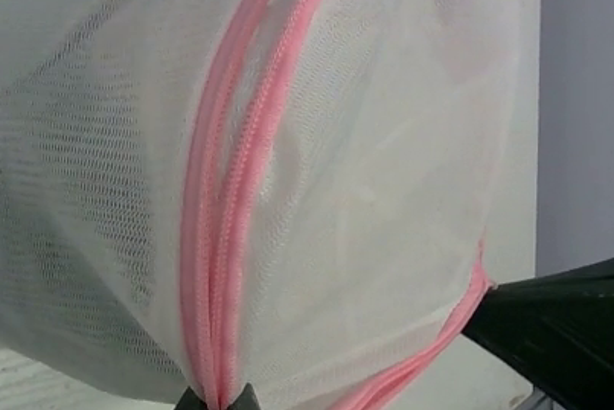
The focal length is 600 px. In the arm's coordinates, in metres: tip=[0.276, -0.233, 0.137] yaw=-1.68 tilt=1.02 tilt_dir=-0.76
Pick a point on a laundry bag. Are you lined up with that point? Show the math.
Laundry bag: at (207, 159)
Spot straight below the gripper: (11, 324)
Error right in the image: about -0.017 m, ignoring height (the point only appears right of the landing spot because of the viewpoint)
Error up in the image: about 0.053 m
Image right, in the arm's axes = (cos(yaw), sin(yaw)) = (cos(-1.68), sin(-1.68)) = (-0.109, -0.994)
Image up, in the arm's axes = (-sin(yaw), cos(yaw)) = (0.994, -0.109)
Move = error right * image right + error up * image up = -0.017 * (-0.109, -0.994) + 0.053 * (0.994, -0.109) = (0.055, 0.011) m
New position = tip + move = (0.276, -0.233) + (0.055, 0.011) = (0.331, -0.222) m
Length of the move = sqrt(0.055^2 + 0.011^2) = 0.056 m
Lined up (within 0.02 m)? 0.056 >= 0.02, so no
